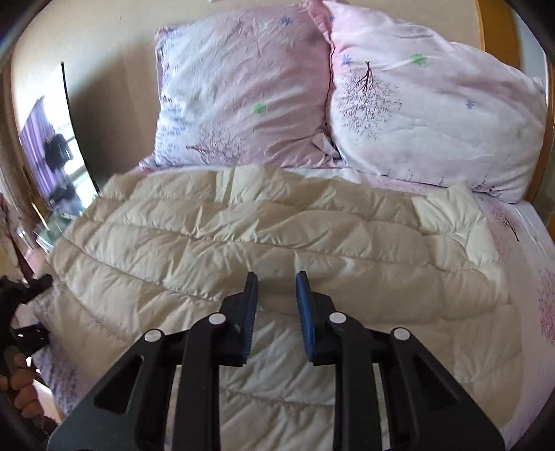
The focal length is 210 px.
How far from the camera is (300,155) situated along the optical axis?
1.169 ft

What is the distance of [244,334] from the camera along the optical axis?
73 millimetres

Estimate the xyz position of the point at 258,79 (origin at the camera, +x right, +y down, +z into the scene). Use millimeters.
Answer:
(-32, -266, 316)

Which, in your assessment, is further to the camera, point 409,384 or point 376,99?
point 376,99

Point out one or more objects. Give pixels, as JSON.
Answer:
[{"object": "mirror", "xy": [52, 167]}, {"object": "big cream puffy coat", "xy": [264, 243]}]

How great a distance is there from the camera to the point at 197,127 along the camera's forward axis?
368 mm

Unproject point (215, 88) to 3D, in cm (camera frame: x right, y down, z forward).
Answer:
(-11.8, -26.8, 33.7)

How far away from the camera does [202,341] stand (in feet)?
0.204

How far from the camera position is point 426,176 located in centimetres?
31.5

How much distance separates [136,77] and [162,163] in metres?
0.363

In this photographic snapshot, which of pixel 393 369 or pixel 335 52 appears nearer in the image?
pixel 393 369

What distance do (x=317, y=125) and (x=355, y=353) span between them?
38.7cm

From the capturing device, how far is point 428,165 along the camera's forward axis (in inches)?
11.65

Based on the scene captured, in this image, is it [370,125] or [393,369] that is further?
[370,125]

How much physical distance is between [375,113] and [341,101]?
6.6cm

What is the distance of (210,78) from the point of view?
32.9 cm

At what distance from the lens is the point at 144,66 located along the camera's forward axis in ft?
1.332

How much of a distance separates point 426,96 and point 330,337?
371 millimetres
